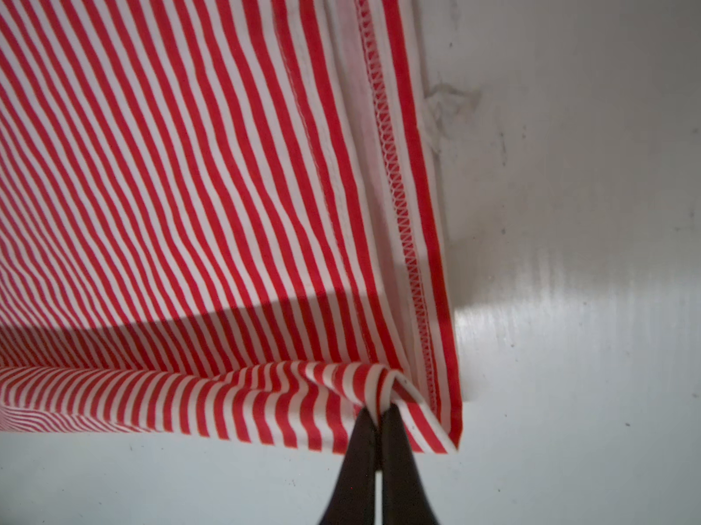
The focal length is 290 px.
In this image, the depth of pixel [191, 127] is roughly 0.118 m.
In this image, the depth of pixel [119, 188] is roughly 0.139 m.
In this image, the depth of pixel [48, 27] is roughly 0.122 m.
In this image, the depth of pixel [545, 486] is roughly 0.128 m.
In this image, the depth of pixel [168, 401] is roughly 0.155 m.
